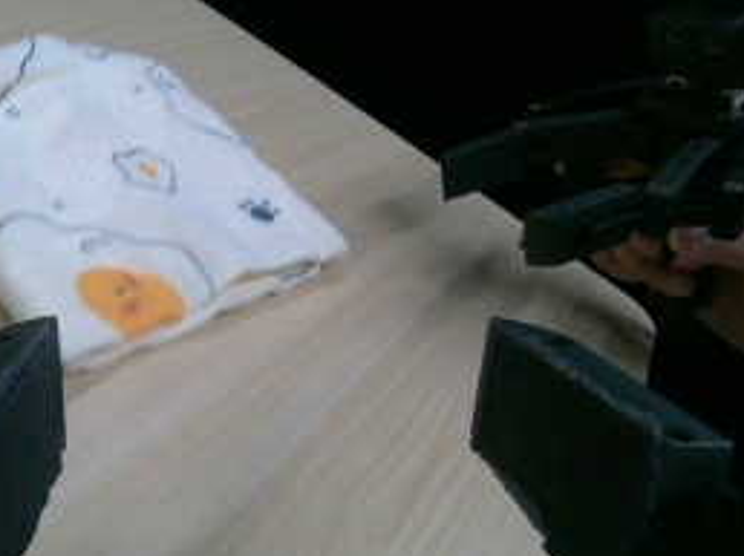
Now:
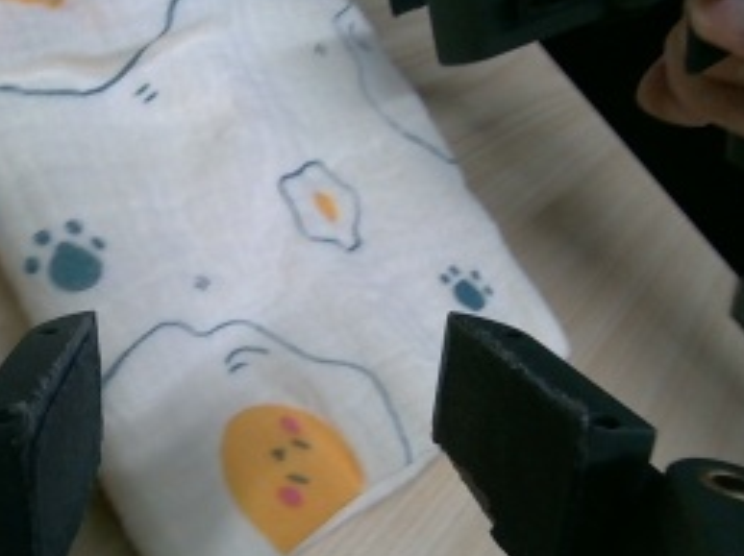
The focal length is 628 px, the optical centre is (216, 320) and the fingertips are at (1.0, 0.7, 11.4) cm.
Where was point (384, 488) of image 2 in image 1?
[203, 314]
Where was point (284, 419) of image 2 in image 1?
[123, 274]
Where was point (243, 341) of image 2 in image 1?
[91, 235]
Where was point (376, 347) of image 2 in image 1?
[187, 235]
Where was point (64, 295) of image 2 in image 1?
out of view
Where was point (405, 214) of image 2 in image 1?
[209, 173]
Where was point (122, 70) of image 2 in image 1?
out of view
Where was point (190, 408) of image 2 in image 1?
[54, 263]
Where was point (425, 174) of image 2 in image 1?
[222, 151]
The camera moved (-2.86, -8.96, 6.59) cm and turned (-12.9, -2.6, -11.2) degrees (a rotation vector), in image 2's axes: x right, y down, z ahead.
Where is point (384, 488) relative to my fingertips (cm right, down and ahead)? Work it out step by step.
Match in image 1: (203, 314)
Lens distortion: small
Corrected for the turn = (203, 314) rotated by (12.9, 2.6, 11.2) degrees = (247, 171)
Shift in y = 171 - 488 = -317 px
Pixels from centre = 171 - 320 = -149 px
Depth = (focal length × move down - pixels from centre × move ahead) / shift = (628 × (-8.96) - (-149) × 6.59) / (-317) = (-5626.88 - (-981.91)) / (-317) = -4644.97 / (-317) = 14.7 cm
Right of the camera = (x - centre x) × depth / focal length = (384 - 216) × 14.7 / 628 = 3.9 cm
Down from the camera = (y - centre y) × depth / focal length = (488 - 320) × 14.7 / 628 = 3.9 cm
From the fingertips = (right, down, depth) - fingertips = (3.9, 3.9, 14.7) - (1.0, 0.7, 11.4) = (2.9, 3.2, 3.3) cm
Between the fingers? no
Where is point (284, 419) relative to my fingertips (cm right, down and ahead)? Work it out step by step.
Match in image 1: (123, 274)
Lens distortion: small
Corrected for the turn = (123, 274) rotated by (12.9, 2.6, 11.2) degrees = (174, 113)
Shift in y = 113 - 419 = -306 px
Pixels from centre = 113 - 320 = -207 px
Depth = (focal length × move down - pixels from centre × move ahead) / shift = (628 × (-8.96) - (-207) × 6.59) / (-306) = (-5626.88 - (-1364.13)) / (-306) = -4262.75 / (-306) = 13.9 cm
Right of the camera = (x - centre x) × depth / focal length = (284 - 216) × 13.9 / 628 = 1.5 cm
Down from the camera = (y - centre y) × depth / focal length = (419 - 320) × 13.9 / 628 = 2.2 cm
From the fingertips = (right, down, depth) - fingertips = (1.5, 2.2, 13.9) - (1.0, 0.7, 11.4) = (0.5, 1.5, 2.5) cm
Between the fingers? no
